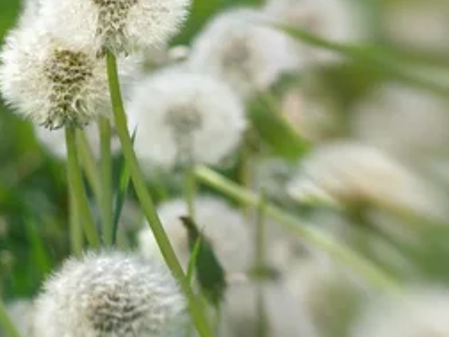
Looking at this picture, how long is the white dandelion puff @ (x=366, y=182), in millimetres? 45
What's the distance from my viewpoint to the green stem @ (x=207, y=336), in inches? 15.4
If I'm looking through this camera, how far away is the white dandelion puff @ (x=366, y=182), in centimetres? 50.3
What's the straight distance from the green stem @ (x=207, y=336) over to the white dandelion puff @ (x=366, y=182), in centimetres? 12.6
